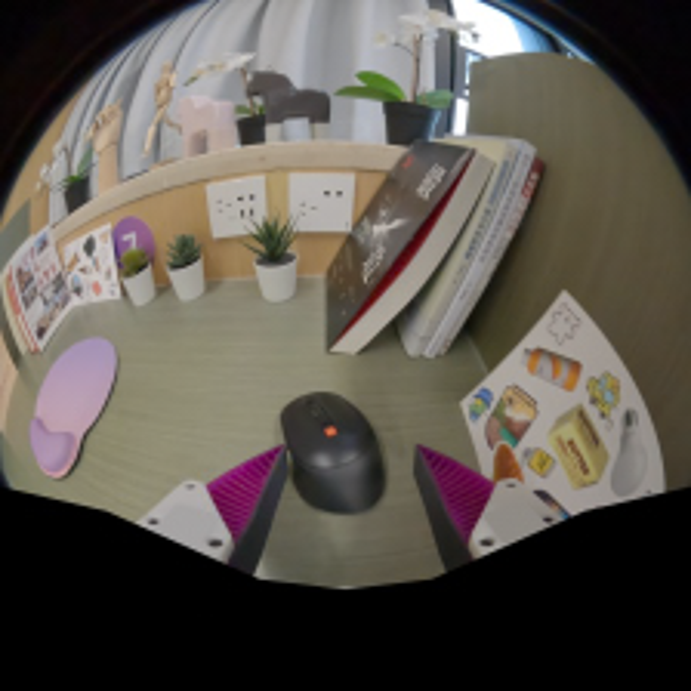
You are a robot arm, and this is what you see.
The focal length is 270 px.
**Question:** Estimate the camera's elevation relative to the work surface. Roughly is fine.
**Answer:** Around 209 millimeters.

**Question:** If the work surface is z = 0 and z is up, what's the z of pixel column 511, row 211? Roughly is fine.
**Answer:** Around 177 millimeters.

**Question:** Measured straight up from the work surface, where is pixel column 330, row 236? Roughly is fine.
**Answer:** Around 68 millimeters.

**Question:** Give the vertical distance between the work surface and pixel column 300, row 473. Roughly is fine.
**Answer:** Around 17 millimeters.

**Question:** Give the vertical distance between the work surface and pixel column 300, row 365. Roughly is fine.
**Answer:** Around 0 millimeters.

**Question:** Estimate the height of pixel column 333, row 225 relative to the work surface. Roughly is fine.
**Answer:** Around 88 millimeters.

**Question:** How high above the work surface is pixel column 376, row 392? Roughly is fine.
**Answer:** Around 0 millimeters.

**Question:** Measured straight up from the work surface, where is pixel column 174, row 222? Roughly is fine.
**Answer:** Around 113 millimeters.

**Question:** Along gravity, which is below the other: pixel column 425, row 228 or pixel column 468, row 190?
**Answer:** Pixel column 425, row 228.

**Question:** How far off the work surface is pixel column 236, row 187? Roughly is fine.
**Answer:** Around 153 millimeters.

